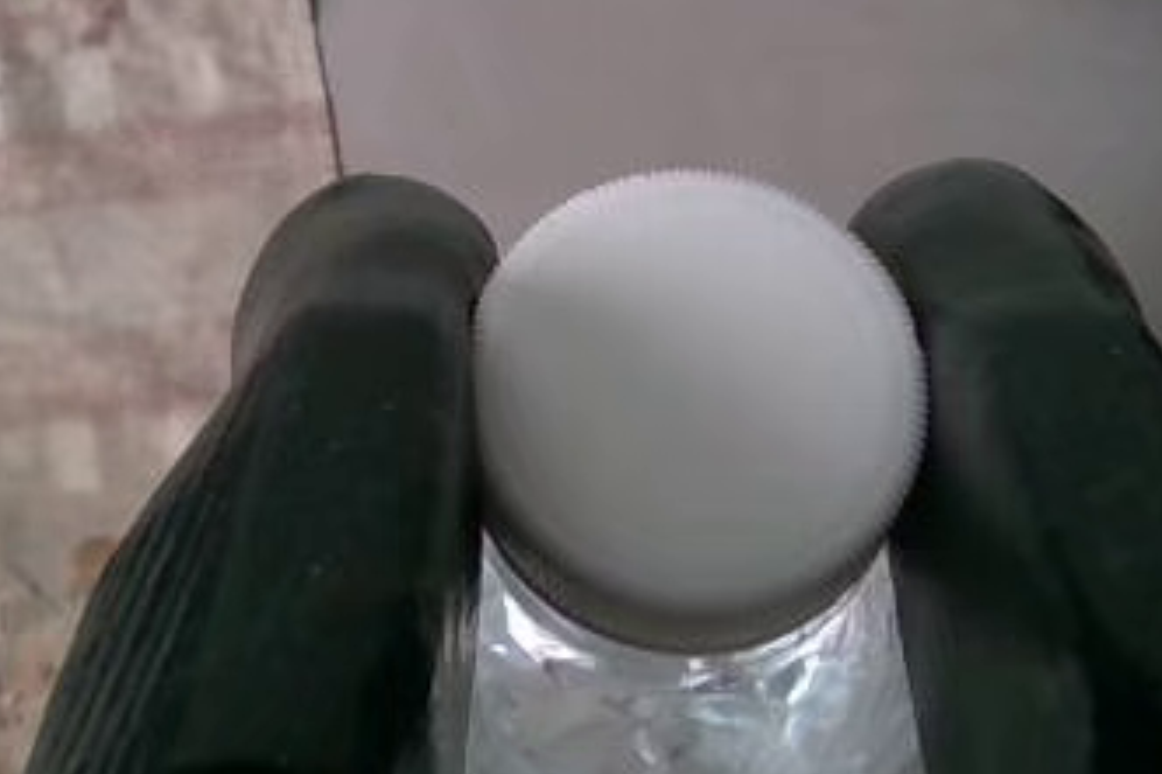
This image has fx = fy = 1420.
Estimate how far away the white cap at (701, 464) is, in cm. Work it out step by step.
Real size ≈ 2.7 cm
Edge pixels: (701, 173), (701, 649)
Size in pixels = 649 - 173 = 476 px
Depth = focal length × real size / size in pixels = 1420 × 2.7 / 476 = 8.1 cm
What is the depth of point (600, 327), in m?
0.08
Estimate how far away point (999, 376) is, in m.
0.07
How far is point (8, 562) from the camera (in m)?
0.66
